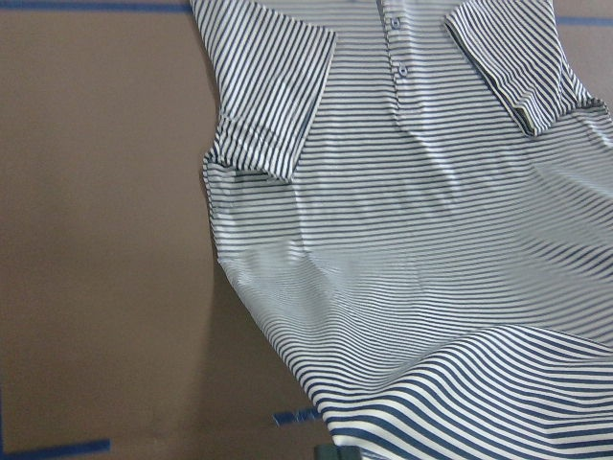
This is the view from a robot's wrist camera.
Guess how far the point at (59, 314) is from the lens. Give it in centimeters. 40.2 cm
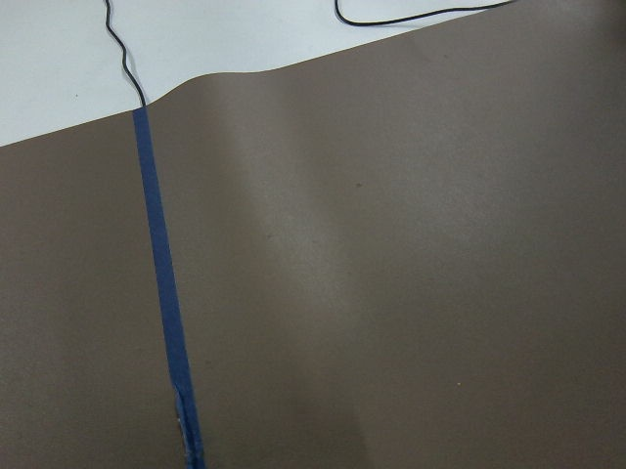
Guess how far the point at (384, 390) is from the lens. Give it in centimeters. 21.4 cm
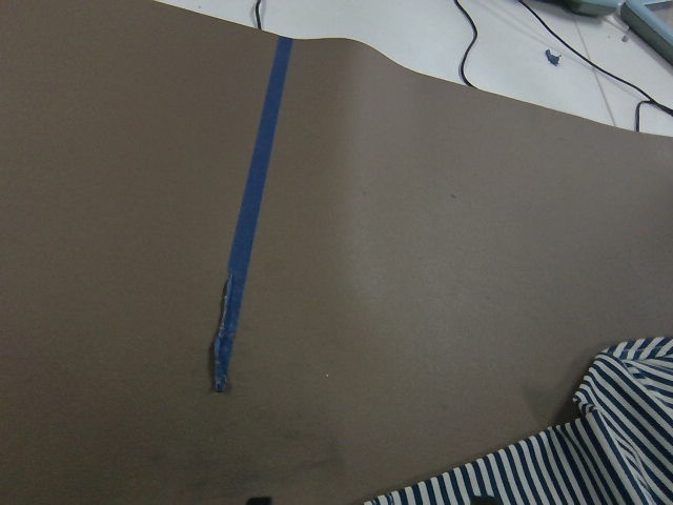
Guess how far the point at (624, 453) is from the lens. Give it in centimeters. 22.9 cm
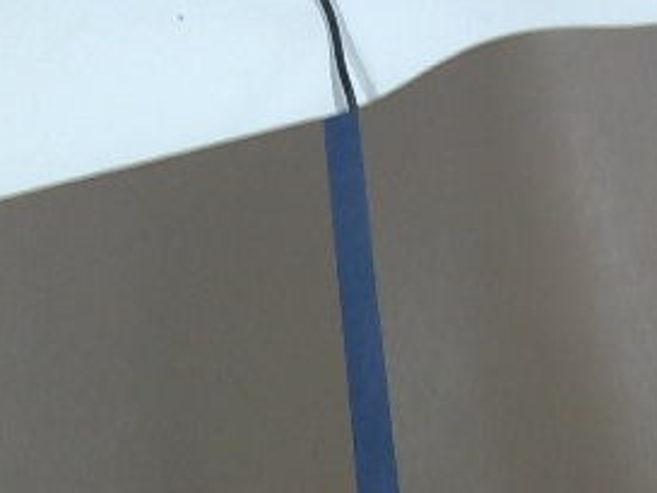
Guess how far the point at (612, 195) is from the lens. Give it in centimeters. 27.9 cm
